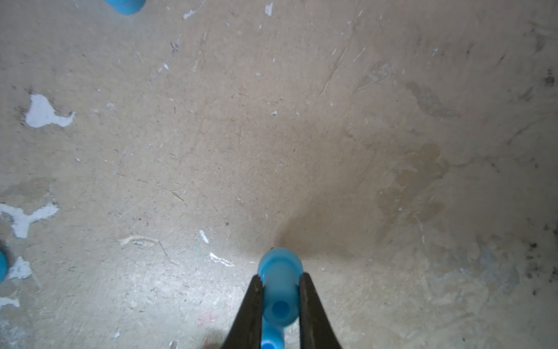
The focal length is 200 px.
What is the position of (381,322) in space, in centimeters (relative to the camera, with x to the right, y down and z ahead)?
(7.3, 9.7, 13.7)

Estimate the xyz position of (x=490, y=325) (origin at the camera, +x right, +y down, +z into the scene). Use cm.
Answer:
(15.2, 10.1, 14.0)

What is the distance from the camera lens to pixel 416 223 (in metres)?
0.138

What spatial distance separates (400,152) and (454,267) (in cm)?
8.5

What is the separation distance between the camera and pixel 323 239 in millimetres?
136

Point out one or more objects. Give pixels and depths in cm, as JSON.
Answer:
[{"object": "blue stamp", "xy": [279, 261], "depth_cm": 10.3}]

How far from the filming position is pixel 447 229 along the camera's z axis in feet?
0.455

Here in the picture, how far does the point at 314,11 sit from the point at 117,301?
227 millimetres

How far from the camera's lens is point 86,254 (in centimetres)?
13.1

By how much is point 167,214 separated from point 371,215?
140 millimetres

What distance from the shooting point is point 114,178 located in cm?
13.1

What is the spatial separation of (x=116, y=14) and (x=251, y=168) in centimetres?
13.2

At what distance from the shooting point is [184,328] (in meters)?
0.133

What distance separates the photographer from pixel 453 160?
0.139 m

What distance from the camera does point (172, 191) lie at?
0.435ft
